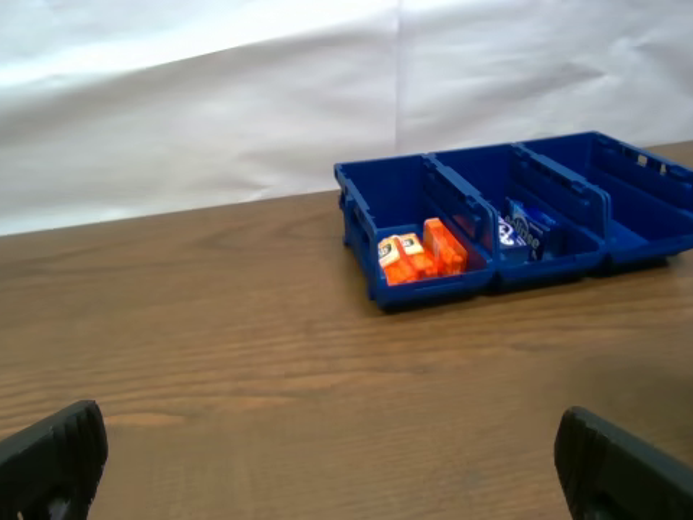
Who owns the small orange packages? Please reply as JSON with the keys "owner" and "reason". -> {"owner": null, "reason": "The photo does not show who owns the orange packages."}
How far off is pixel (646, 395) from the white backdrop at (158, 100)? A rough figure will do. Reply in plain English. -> 53 cm or so.
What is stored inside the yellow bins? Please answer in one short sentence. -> The bins are blue rather than yellow, and they hold some small orange and blue packages.
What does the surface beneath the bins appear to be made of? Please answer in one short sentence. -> The surface appears to be brown wood with a visible grain.
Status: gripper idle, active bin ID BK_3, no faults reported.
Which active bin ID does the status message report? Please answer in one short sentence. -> The reported active bin ID is BK_3.
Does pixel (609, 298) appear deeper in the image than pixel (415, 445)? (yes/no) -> yes
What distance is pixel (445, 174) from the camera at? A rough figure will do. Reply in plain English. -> That's 44 cm.
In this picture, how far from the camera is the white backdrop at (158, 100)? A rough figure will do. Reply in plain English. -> It's roughly 52 cm from the lens.
